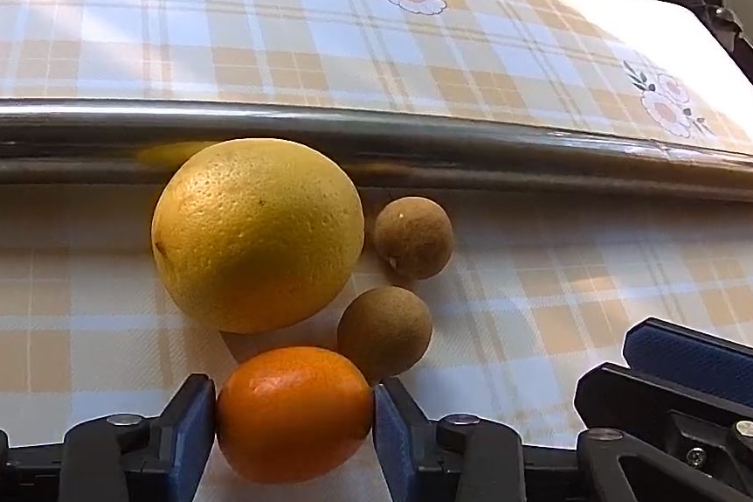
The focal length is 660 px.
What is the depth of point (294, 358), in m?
0.14
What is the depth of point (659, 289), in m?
0.26
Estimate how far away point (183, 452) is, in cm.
10.5
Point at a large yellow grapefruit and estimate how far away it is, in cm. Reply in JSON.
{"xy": [257, 232], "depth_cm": 16.3}
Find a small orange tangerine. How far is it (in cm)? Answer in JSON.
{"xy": [294, 413], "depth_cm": 13.2}
